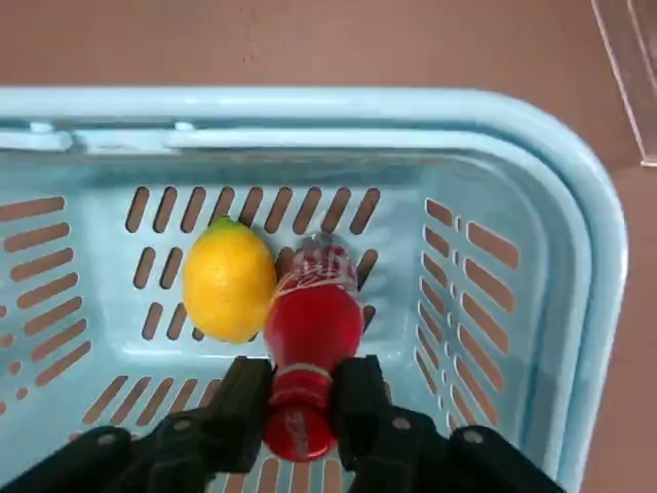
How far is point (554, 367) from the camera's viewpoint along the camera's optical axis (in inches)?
5.50

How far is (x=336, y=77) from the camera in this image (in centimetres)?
27.5

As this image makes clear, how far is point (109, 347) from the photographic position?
0.329 meters

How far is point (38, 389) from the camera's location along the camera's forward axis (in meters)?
0.265

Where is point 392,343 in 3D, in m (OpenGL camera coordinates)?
(0.050, -0.077, -0.328)

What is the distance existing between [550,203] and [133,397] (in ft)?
1.011

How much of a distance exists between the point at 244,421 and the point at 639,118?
325 mm

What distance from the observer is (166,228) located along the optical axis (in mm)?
308

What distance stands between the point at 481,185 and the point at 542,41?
167 mm

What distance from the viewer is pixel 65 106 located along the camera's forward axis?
0.385 feet

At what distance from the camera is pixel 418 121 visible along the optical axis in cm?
11.4

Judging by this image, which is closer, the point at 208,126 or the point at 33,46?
the point at 208,126

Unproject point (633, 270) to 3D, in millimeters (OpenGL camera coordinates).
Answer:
(236, -16, -307)

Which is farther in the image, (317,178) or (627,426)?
(627,426)

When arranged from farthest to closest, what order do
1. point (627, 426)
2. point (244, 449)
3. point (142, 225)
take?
point (627, 426) → point (142, 225) → point (244, 449)

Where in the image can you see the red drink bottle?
(309, 340)

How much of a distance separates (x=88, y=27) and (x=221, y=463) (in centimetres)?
30.2

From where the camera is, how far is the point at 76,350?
300 millimetres

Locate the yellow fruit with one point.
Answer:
[228, 280]
